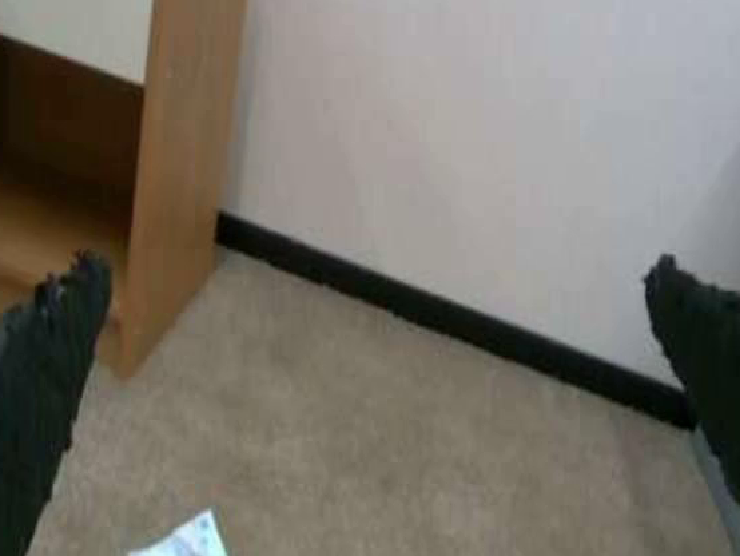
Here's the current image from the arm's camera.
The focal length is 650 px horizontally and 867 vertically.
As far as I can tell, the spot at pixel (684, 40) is 935 millimeters from the camera.
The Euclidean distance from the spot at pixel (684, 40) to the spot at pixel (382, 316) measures 526 millimeters.
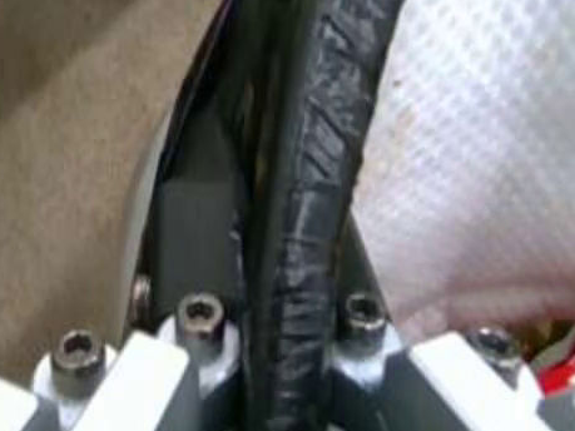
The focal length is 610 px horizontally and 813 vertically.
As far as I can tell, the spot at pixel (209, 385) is 88 millimeters from the camera.
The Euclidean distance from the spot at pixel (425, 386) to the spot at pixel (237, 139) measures 47 millimeters.
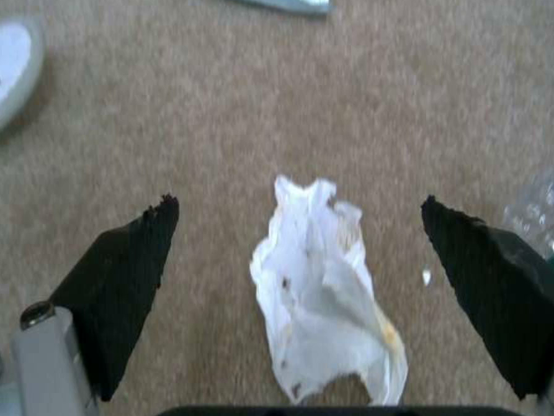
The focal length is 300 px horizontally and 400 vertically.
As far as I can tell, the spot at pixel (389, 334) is 158 millimeters from the camera.
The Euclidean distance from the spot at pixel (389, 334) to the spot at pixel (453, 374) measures 49 millimeters.
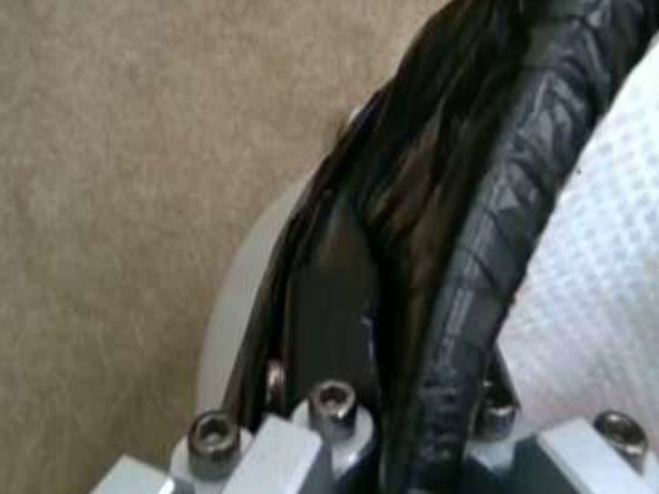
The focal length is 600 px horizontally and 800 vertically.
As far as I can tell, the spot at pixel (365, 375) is 97 millimeters from the camera.
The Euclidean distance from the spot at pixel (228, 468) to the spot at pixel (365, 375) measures 25 millimeters.
